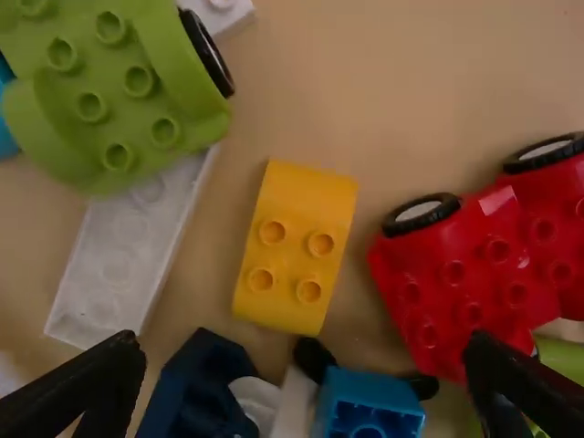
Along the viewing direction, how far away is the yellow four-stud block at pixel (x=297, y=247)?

11.8 centimeters

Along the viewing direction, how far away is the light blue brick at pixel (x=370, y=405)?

11.3 centimeters

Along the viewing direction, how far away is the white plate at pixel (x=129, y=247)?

12.7 centimeters

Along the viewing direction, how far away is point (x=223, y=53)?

12.9 centimeters

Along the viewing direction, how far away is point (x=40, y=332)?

14.4 centimeters

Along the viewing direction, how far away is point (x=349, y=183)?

12.2 centimeters

